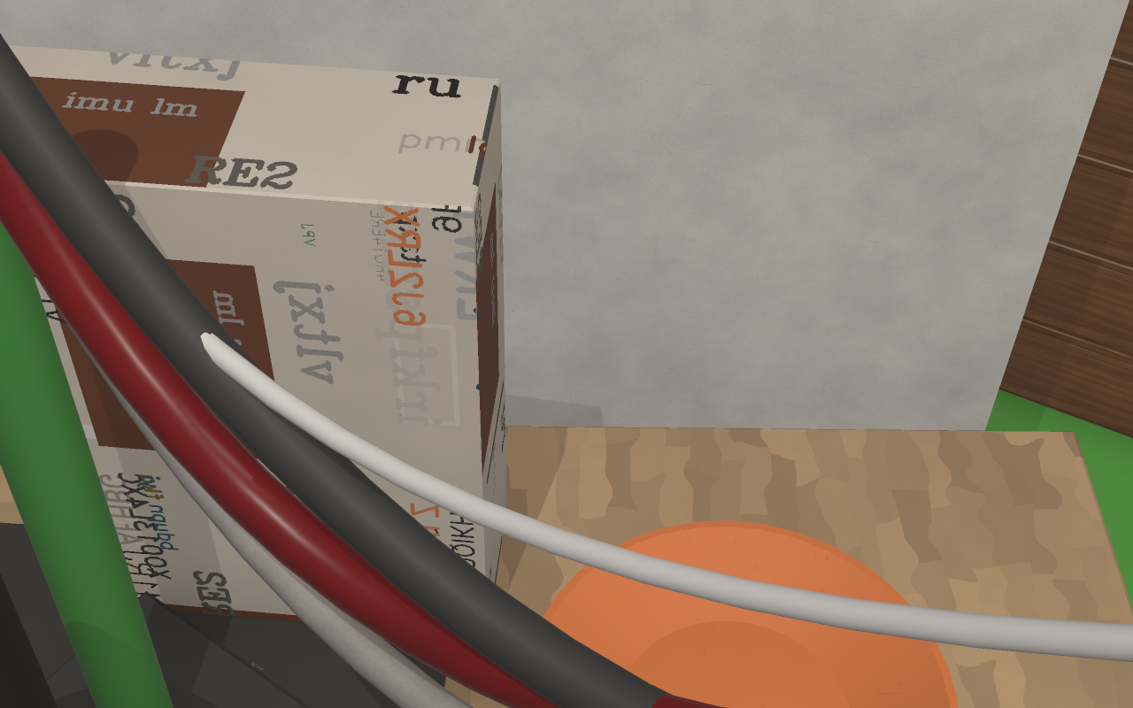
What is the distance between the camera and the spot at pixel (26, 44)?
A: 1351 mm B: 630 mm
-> B
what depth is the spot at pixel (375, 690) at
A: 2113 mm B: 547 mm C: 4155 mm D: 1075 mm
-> B
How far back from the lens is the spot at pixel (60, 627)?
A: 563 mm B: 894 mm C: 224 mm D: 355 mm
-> A
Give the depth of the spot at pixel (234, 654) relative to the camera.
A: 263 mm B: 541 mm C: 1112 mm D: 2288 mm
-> B
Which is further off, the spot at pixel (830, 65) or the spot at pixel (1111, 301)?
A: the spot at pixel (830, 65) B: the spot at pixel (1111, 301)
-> B
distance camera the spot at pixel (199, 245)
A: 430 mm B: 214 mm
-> A
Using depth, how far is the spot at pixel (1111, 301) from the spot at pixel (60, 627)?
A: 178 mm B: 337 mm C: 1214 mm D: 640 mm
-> C
